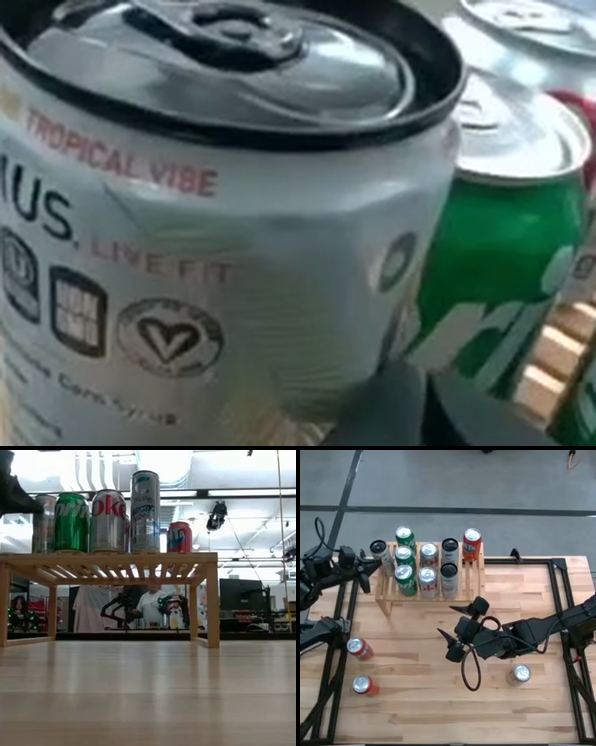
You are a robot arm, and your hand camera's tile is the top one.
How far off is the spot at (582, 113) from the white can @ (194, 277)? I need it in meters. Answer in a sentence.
Measured point to point, the white can @ (194, 277) and the spot at (582, 113) are 0.153 meters apart.

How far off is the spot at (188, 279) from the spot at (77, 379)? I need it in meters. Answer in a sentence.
Measured point to point, the spot at (77, 379) and the spot at (188, 279) are 0.025 meters apart.

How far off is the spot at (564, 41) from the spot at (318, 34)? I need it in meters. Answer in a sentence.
Measured point to point, the spot at (318, 34) and the spot at (564, 41) are 0.132 meters apart.

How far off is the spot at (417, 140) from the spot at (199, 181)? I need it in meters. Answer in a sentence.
Measured point to point, the spot at (199, 181) and the spot at (417, 140) are 0.027 meters apart.

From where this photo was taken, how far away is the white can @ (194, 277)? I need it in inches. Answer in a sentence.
The white can @ (194, 277) lies at roughly 3.9 inches from the camera.

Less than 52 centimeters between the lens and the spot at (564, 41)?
Yep

